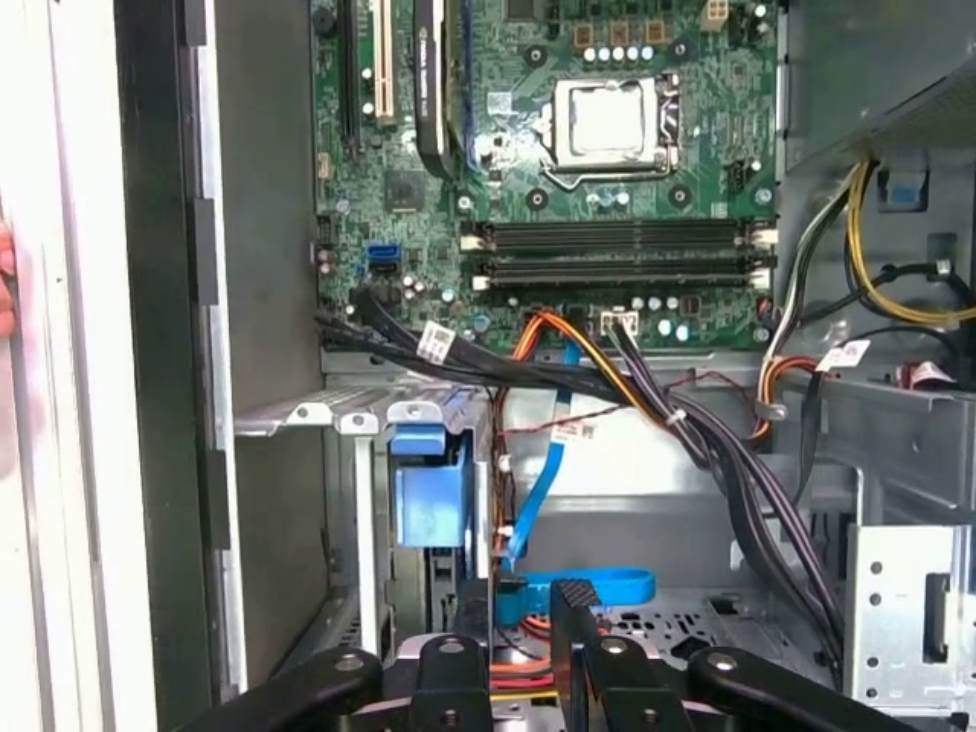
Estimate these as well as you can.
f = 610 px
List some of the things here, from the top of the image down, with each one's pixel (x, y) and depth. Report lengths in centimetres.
black RAM slot: [349, 58]; 31.6 cm
green motherboard: [482, 165]; 32.5 cm
yellow cable: [862, 180]; 29.8 cm
blue plastic latch: [905, 189]; 32.2 cm
black RAM slot: [569, 238]; 31.8 cm
black RAM slot: [722, 272]; 31.3 cm
yellow cable: [525, 340]; 29.0 cm
yellow cable: [609, 369]; 27.6 cm
yellow cable: [766, 391]; 30.4 cm
metal drive bracket: [351, 410]; 19.9 cm
blue plastic latch: [423, 439]; 18.9 cm
blue plastic latch: [433, 500]; 19.6 cm
metal drive bracket: [911, 642]; 18.5 cm

